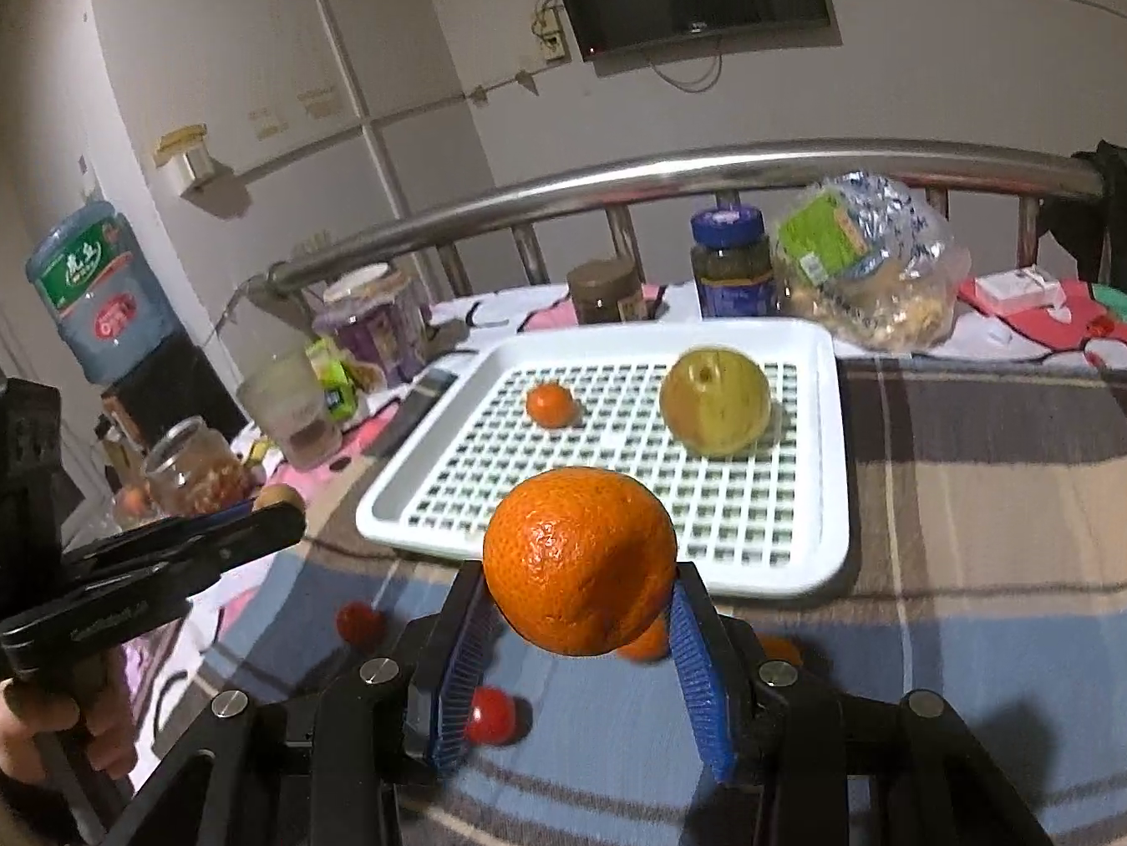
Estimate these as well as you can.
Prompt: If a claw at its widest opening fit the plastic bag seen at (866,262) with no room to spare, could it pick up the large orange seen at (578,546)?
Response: Yes.

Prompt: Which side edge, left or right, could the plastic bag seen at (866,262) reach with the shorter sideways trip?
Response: Right.

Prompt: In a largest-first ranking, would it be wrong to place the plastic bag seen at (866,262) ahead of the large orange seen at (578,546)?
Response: No.

